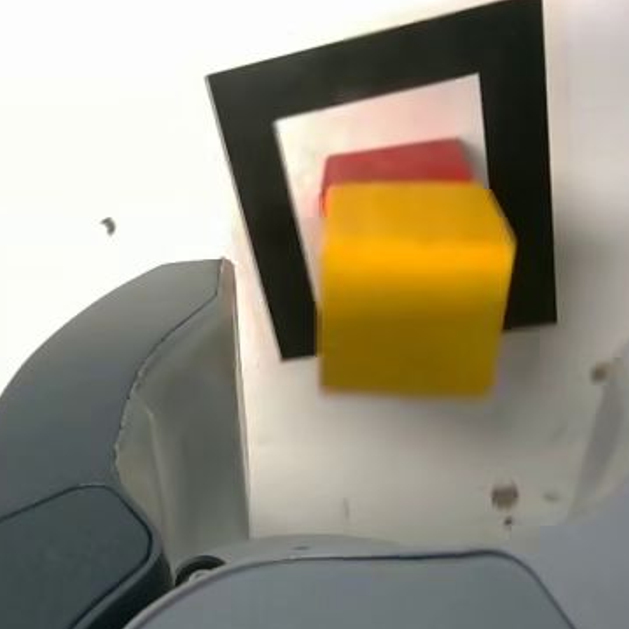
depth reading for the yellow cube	6 inches
